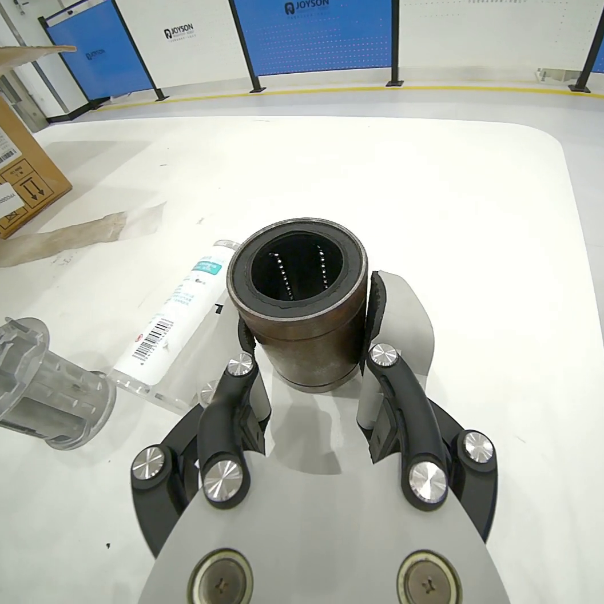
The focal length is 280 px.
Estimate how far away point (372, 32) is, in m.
2.171
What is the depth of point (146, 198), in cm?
28.8
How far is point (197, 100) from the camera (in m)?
2.891
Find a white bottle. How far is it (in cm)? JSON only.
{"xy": [157, 346], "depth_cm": 12.8}
